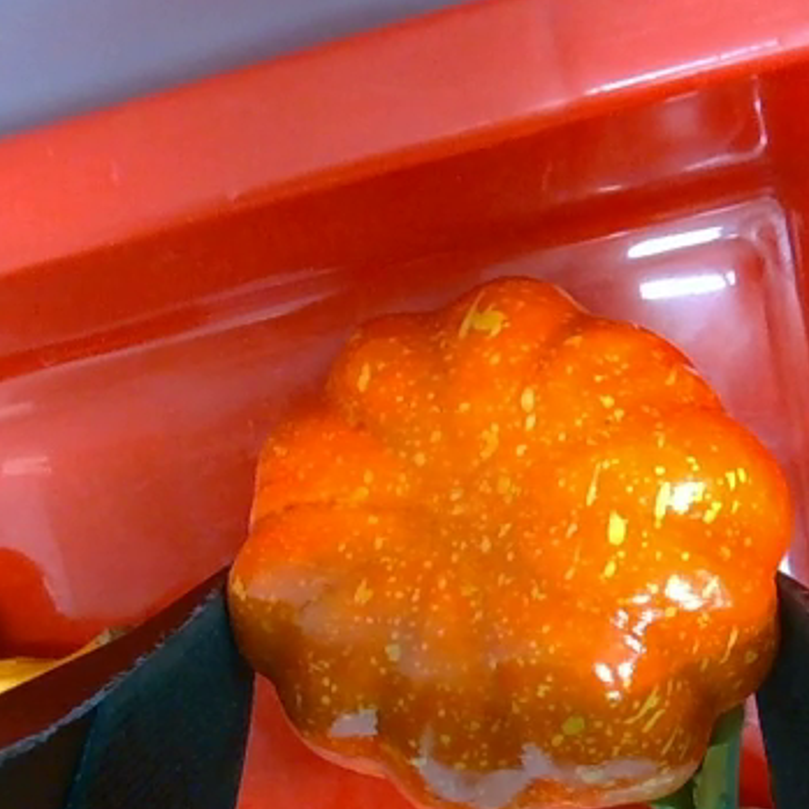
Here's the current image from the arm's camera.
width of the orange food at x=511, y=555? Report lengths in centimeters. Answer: 7.7
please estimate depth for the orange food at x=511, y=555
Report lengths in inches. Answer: 4.9
